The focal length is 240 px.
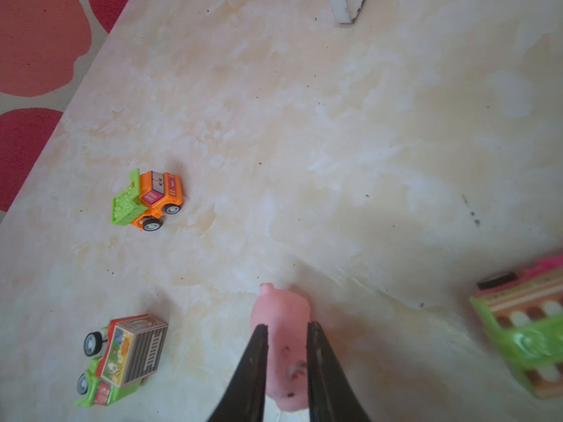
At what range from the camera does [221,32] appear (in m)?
0.229

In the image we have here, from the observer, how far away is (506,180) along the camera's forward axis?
0.334 feet

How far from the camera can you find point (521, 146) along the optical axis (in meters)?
0.102

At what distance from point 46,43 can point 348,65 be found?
49.0cm

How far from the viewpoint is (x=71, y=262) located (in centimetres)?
25.0

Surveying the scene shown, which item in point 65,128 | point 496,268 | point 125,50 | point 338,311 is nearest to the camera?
point 496,268

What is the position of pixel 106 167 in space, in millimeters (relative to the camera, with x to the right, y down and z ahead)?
(-196, -47, 267)

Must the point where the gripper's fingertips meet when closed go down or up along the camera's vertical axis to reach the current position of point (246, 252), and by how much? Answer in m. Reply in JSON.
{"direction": "up", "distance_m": 0.021}

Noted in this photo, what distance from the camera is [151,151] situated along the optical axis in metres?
0.234

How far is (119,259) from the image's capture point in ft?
0.707

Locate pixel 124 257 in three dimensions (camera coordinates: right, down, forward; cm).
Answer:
(-13.8, 3.8, 21.3)

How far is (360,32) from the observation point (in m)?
0.154

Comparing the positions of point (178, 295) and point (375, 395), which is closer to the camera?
point (375, 395)

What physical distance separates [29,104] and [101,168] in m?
0.257

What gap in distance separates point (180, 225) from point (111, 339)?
7.9cm

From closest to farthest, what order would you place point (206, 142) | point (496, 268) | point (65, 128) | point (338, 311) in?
1. point (496, 268)
2. point (338, 311)
3. point (206, 142)
4. point (65, 128)

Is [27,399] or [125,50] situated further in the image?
[125,50]

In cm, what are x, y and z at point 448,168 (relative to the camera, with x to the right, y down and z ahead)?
(8.2, -2.0, 11.3)

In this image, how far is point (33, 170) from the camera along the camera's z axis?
36.4cm

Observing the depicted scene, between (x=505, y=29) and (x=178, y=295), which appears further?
(x=178, y=295)

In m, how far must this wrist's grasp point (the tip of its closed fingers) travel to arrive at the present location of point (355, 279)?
0.047

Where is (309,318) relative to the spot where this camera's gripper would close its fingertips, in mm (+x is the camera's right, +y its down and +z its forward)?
(12, 2, 19)

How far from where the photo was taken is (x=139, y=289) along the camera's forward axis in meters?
0.194

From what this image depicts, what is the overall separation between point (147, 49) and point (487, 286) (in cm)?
38.6

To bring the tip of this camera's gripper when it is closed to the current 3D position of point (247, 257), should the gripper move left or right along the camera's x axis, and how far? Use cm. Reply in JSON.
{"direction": "left", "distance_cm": 2.3}

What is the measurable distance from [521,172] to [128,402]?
0.262 metres
